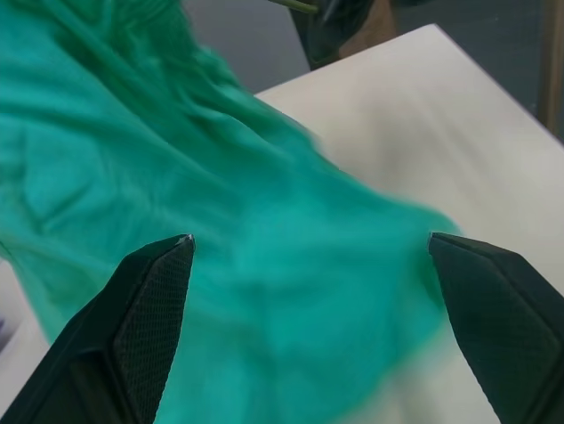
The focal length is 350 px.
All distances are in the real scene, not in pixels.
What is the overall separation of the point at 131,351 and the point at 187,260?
0.116 ft

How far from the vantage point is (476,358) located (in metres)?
0.079

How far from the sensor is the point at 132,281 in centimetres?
6.9

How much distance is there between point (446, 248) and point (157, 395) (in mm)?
79

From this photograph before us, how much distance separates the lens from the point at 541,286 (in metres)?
0.066

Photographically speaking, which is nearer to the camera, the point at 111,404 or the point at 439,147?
the point at 111,404

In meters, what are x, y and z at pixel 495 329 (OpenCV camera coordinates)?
(0.044, 0.024, 0.071)

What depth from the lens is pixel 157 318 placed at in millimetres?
75

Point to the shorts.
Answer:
(221, 205)

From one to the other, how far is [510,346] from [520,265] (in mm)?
17

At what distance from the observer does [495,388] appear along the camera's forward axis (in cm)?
7.2

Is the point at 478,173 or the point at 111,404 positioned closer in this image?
the point at 111,404

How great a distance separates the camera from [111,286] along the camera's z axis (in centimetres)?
6.8

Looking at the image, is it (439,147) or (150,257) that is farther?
(439,147)

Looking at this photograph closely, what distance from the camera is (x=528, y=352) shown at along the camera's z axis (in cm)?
6.3

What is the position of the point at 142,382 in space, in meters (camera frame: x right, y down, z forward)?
(-0.027, 0.033, 0.067)

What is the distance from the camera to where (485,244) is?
83 mm

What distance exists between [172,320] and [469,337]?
0.232 feet
